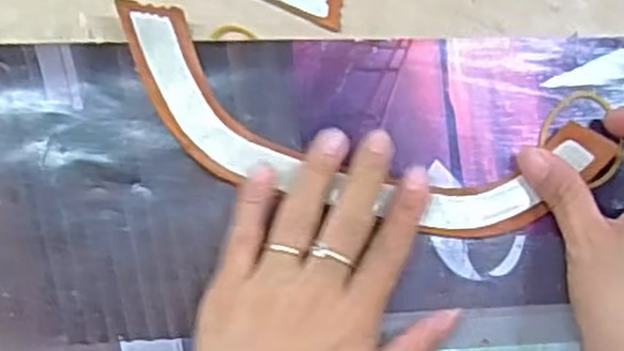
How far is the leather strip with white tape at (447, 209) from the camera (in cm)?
37.3
